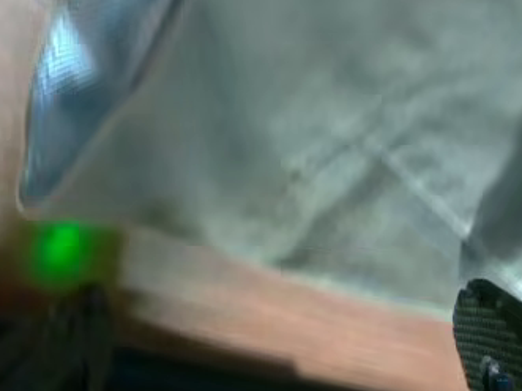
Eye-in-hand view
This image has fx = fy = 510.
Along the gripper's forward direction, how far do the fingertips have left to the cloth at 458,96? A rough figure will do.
Close to 3 cm.
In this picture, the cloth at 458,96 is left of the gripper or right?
Should be right.
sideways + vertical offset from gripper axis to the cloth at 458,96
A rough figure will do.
Move the gripper 4 cm to the right and 3 cm up.
